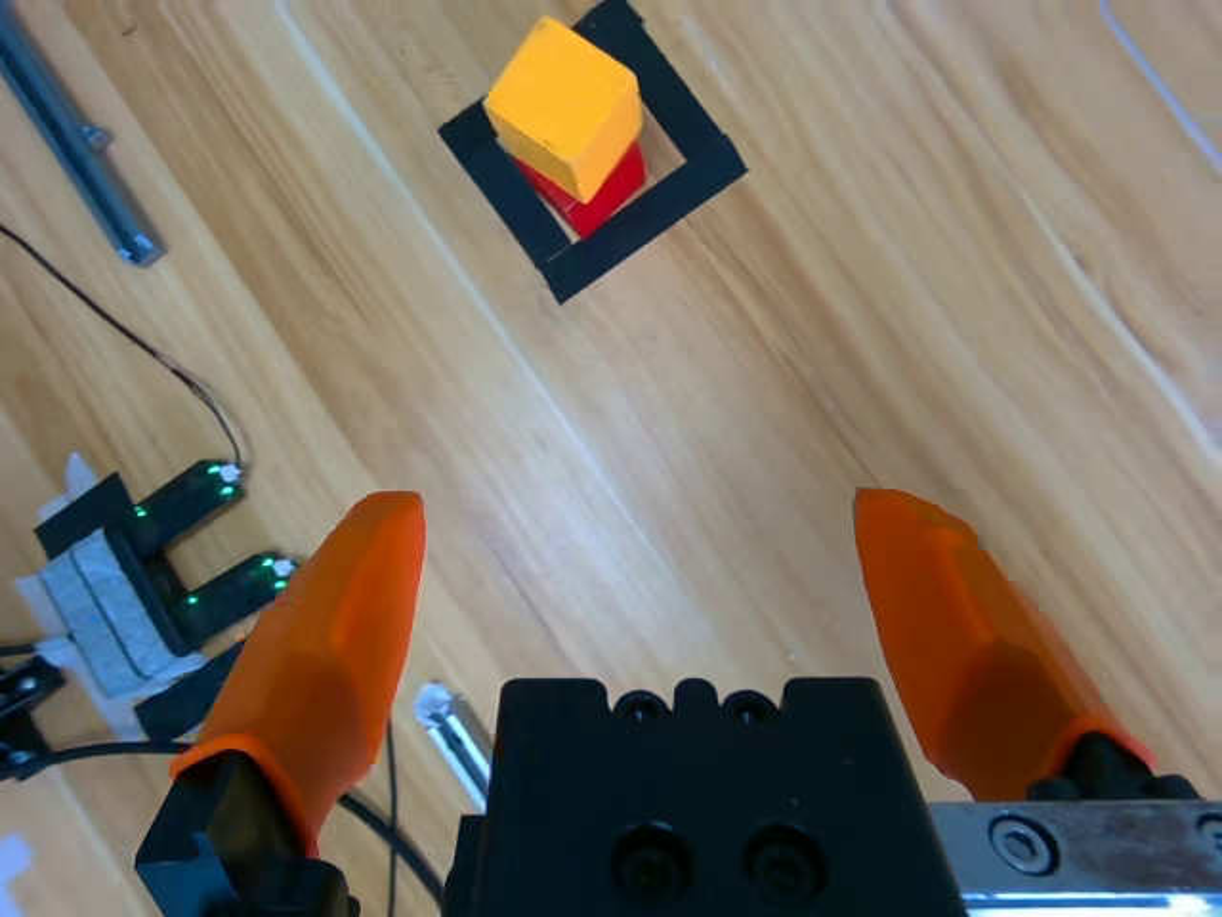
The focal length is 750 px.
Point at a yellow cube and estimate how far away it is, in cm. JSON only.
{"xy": [560, 107], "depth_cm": 25.8}
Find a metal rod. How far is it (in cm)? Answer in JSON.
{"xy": [73, 146], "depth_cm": 35.3}
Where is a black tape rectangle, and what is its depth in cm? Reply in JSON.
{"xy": [667, 197], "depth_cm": 33.4}
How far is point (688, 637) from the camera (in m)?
0.336
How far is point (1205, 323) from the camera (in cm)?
30.7
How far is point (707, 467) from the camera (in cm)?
33.4
